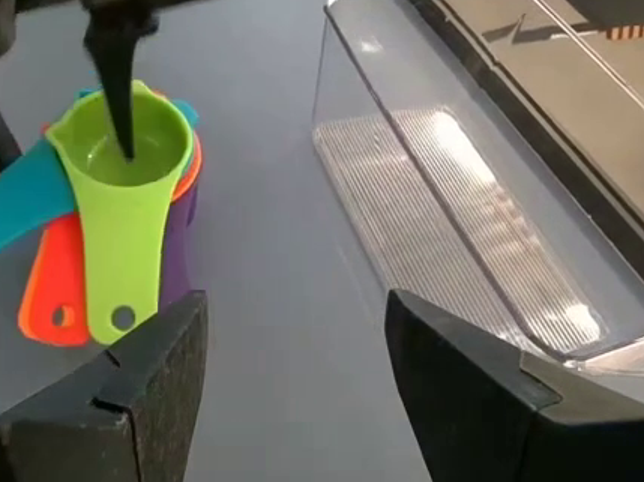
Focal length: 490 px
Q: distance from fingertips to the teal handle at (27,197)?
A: 170 millimeters.
